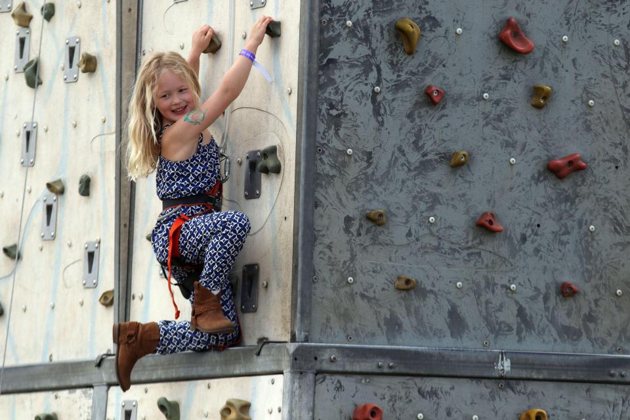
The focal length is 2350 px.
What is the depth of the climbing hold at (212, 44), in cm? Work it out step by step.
Opposite edges: (216, 33), (204, 53)
Real span ≈ 13.5 cm
Apparent span = √((216 - 204)² + (53 - 33)²) = 23 px
Depth = focal length · real span / apparent span = 2350 · 13.5 / 23 = 1379.3 cm
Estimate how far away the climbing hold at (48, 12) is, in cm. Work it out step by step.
Opposite edges: (48, 2), (48, 22)
Real span ≈ 13.1 cm
Apparent span = 22 - 2 = 20 px
Depth = focal length · real span / apparent span = 2350 · 13.1 / 20 = 1539.2 cm
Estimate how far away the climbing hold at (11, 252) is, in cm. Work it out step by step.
Opposite edges: (2, 252), (20, 252)
Real span ≈ 12.0 cm
Apparent span = 20 - 2 = 18 px
Depth = focal length · real span / apparent span = 2350 · 12.0 / 18 = 1566.7 cm
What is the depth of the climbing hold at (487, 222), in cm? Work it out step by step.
Opposite edges: (477, 219), (503, 230)
Real span ≈ 15.3 cm
Apparent span = √((503 - 477)² + (230 - 219)²) = 28 px
Depth = focal length · real span / apparent span = 2350 · 15.3 / 28 = 1284.1 cm
